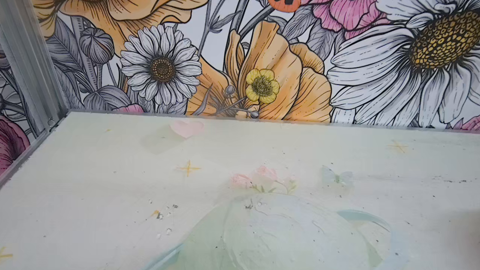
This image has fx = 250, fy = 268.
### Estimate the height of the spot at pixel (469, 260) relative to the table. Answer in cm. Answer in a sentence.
Its height is 0.0 centimetres.

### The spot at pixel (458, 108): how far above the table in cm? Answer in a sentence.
Its height is 2.4 centimetres.

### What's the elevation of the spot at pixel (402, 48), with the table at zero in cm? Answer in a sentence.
It's 11.1 centimetres up.

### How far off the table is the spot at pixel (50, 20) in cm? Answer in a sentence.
It's 11.3 centimetres up.

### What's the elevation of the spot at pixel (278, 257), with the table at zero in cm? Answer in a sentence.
Its height is 0.0 centimetres.

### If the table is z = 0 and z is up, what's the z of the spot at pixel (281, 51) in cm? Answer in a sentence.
Its height is 9.4 centimetres.

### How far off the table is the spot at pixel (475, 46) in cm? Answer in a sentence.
Its height is 12.2 centimetres.

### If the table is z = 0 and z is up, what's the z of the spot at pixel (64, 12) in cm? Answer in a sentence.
It's 12.4 centimetres up.

